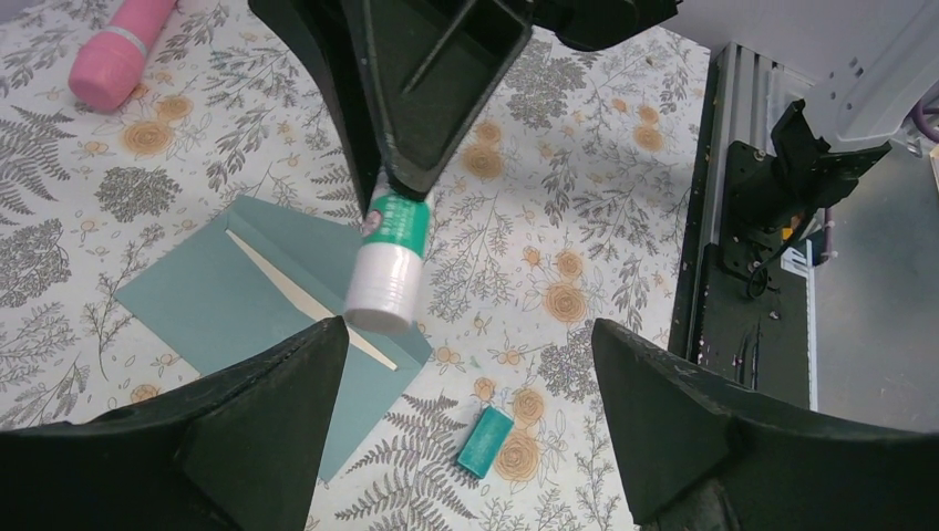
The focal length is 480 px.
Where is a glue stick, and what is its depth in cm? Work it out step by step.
Location: (389, 260)
Opposite edges: (374, 331), (405, 197)
Apparent size = √((405 - 374)² + (331 - 197)²) = 138 px
Physical size ≈ 4.1 cm
Distance = focal length · physical size / apparent size = 480 · 4.1 / 138 = 14.3 cm
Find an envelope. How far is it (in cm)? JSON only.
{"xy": [204, 298], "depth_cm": 37.7}
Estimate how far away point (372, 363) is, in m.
0.384
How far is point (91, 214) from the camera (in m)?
0.387
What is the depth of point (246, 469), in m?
0.085
